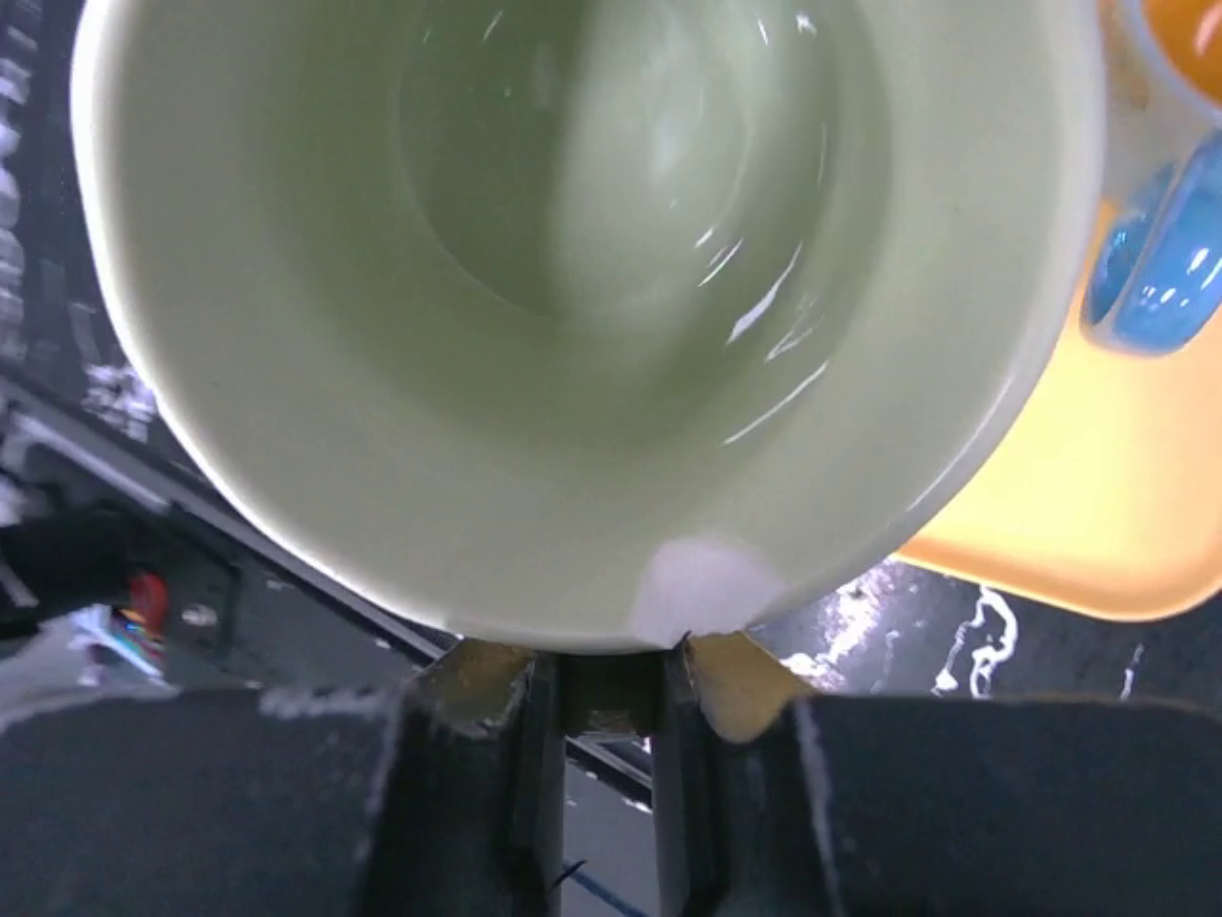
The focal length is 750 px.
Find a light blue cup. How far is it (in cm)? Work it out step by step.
Pixel: (1156, 281)
Opposite edges: (1149, 354), (1168, 60)
Apparent size = sqrt((1168 - 1149)^2 + (354 - 60)^2) = 295 px
Actual size ≈ 6.4 cm
Depth = focal length * actual size / apparent size = 750 * 6.4 / 295 = 16.3 cm
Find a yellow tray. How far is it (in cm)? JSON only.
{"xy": [1093, 514], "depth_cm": 25.9}
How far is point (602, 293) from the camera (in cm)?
14.9
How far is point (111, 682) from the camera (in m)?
0.510
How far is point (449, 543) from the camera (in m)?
0.093
